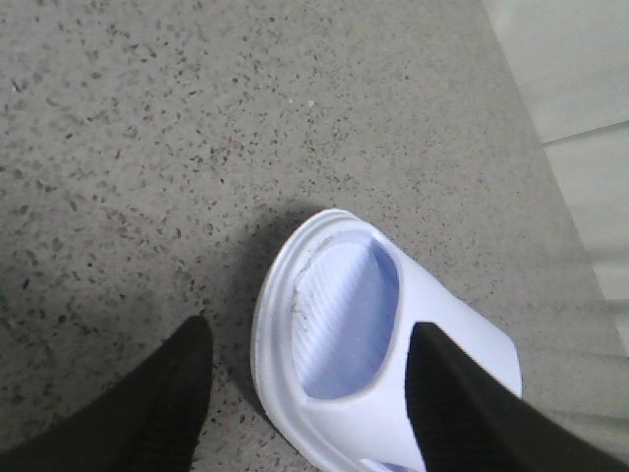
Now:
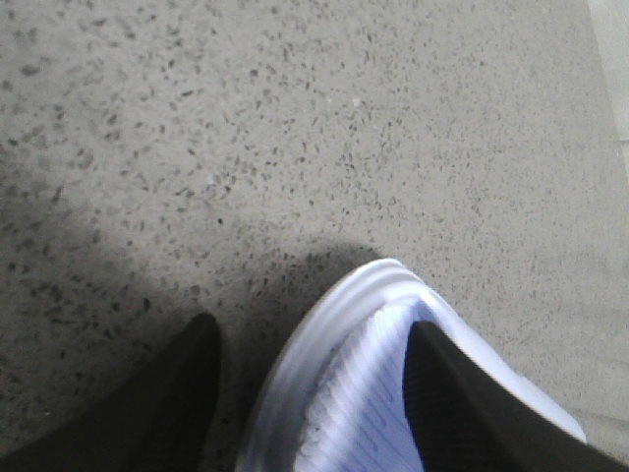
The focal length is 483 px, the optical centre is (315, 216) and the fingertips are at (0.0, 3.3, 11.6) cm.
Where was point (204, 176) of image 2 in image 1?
[209, 148]
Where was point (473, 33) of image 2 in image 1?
[396, 55]
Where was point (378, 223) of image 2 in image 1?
[338, 193]
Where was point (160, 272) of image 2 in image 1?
[186, 211]
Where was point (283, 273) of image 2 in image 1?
[270, 222]
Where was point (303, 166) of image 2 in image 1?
[276, 146]
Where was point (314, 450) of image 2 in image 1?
[305, 336]
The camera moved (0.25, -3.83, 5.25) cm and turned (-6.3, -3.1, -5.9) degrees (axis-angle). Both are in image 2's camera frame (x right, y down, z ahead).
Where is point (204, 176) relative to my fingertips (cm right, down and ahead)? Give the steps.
Match in image 1: (209, 148)
Lens distortion: small
With the camera's turn undone = (209, 148) rotated by (6.3, 3.1, 5.9) degrees = (244, 84)
Parallax in y = 84 − 176 = -92 px
Pixels from centre = 84 − 216 = -132 px
Depth = (focal length × move down − pixels from centre × move ahead) ÷ parallax = (483 × (-3.83) − (-132) × 5.25) ÷ (-92) = (-1849.89 − (-693)) ÷ (-92) = -1156.89 ÷ (-92) = 12.6 cm
Right of the camera = (x − centre x) × depth ÷ focal length = (204 − 315) × 12.6 ÷ 483 = -2.9 cm
Down from the camera = (y − centre y) × depth ÷ focal length = (176 − 216) × 12.6 ÷ 483 = -1.0 cm
Offset = (right, down, depth) − fingertips = (-2.9, -1.0, 12.6) − (0.0, 3.3, 11.6) = (-2.9, -4.3, 1.0) cm
If I closed now, would that point be between the fingertips? no
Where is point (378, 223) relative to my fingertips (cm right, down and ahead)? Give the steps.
Match in image 1: (338, 193)
Lens distortion: small
With the camera's turn undone = (338, 193) rotated by (6.3, 3.1, 5.9) degrees = (370, 143)
Parallax in y = 143 − 223 = -80 px
Pixels from centre = 143 − 216 = -73 px
Depth = (focal length × move down − pixels from centre × move ahead) ÷ parallax = (483 × (-3.83) − (-73) × 5.25) ÷ (-80) = (-1849.89 − (-383.25)) ÷ (-80) = -1466.64 ÷ (-80) = 18.3 cm
Right of the camera = (x − centre x) × depth ÷ focal length = (378 − 315) × 18.3 ÷ 483 = 2.4 cm
Down from the camera = (y − centre y) × depth ÷ focal length = (223 − 216) × 18.3 ÷ 483 = 0.3 cm
Offset = (right, down, depth) − fingertips = (2.4, 0.3, 18.3) − (0.0, 3.3, 11.6) = (2.4, -3.0, 6.7) cm
If I closed now, would that point be between the fingertips? no
